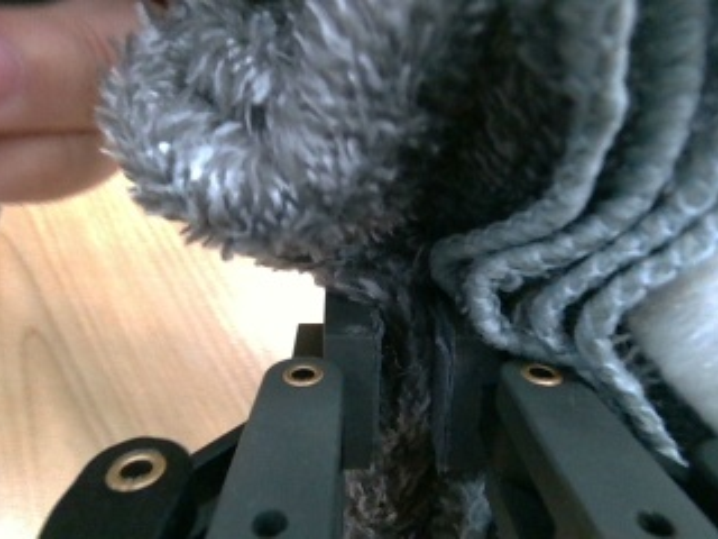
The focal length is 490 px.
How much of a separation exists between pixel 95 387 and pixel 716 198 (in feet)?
0.567

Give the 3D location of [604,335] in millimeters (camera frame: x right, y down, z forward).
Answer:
(37, 10, 73)

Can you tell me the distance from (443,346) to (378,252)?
0.020 meters

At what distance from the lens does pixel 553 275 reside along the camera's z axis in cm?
7.5

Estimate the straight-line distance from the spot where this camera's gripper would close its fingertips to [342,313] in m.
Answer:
0.029

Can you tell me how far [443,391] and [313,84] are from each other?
5.3 cm

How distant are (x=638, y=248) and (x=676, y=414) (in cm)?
2.9

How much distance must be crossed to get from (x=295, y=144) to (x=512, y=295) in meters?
0.042

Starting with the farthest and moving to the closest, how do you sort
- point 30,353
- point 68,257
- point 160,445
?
point 68,257
point 30,353
point 160,445

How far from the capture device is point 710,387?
7.4 centimetres

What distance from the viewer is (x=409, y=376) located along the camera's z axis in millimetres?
89

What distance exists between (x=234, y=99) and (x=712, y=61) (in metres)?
0.061

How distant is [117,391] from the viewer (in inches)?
6.30

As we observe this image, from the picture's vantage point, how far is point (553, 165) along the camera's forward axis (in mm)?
67

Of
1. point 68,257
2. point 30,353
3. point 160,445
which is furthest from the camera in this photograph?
point 68,257

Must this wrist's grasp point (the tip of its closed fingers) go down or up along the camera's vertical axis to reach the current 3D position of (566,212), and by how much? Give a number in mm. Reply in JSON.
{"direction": "up", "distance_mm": 17}

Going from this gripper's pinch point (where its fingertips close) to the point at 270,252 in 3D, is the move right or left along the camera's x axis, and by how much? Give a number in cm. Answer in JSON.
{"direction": "left", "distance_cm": 2.1}

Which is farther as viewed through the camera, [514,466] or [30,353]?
[30,353]

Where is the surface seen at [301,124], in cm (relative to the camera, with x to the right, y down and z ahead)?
(-0.8, -2.0, 6.7)

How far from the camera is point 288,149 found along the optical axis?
0.068 metres

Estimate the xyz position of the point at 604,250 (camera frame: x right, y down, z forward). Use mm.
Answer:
(35, -3, 70)

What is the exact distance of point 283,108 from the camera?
6.7 cm

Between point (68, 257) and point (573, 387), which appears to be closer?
point (573, 387)

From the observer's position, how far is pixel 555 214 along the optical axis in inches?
2.75

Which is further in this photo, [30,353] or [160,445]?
[30,353]

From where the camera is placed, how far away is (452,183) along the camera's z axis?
7.8cm

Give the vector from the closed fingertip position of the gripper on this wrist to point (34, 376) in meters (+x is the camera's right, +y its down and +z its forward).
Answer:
(-0.116, 0.027, 0.048)
